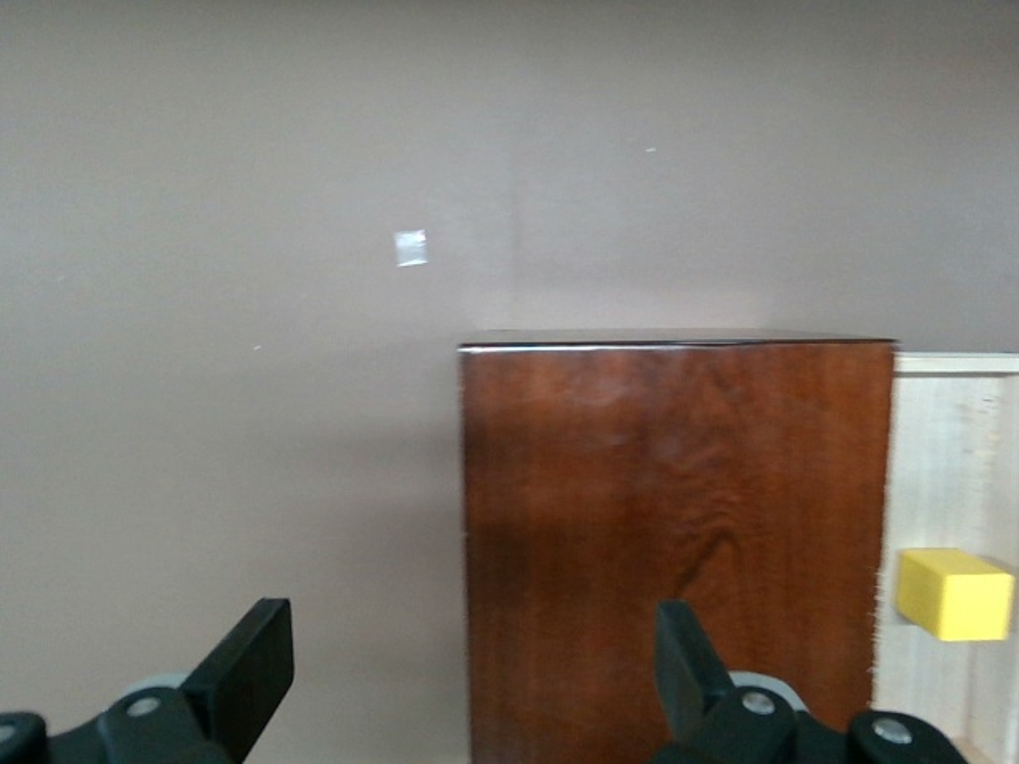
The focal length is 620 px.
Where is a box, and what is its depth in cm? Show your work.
Position in the image: (677, 543)
Endpoints: (465, 554), (881, 550)
Apparent size = sqrt((881 - 465)^2 + (554 - 550)^2) = 416 px
Physical size ≈ 25.3 cm
Depth = focal length * physical size / apparent size = 620 * 25.3 / 416 = 37.7 cm
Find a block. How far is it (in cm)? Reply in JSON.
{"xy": [954, 594], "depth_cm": 42.4}
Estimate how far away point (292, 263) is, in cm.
55.2
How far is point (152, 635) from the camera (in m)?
0.59
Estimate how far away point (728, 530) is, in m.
0.37
